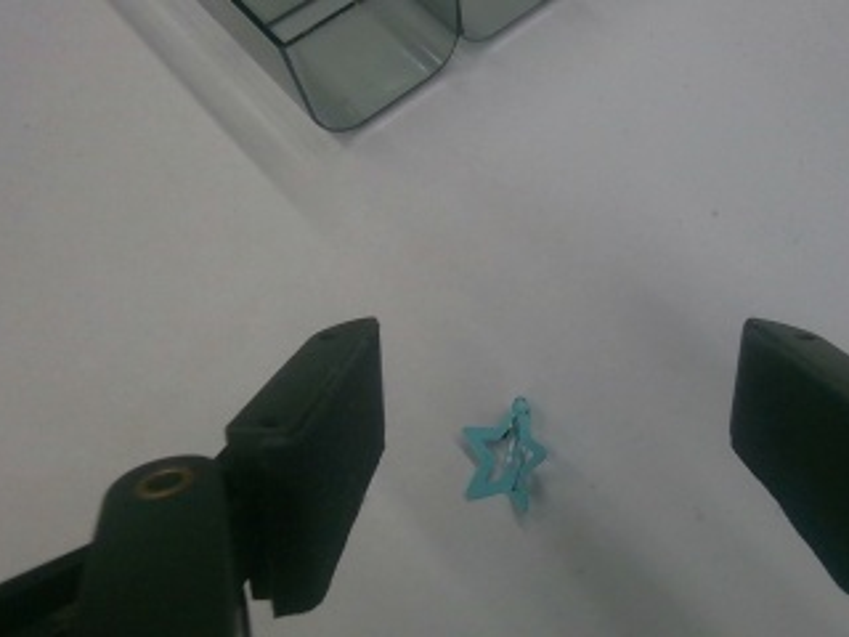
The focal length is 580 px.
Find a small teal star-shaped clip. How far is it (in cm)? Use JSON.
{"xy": [508, 460], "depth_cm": 16.0}
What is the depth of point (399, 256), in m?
0.183
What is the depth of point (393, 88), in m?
0.197
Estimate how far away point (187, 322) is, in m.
0.175
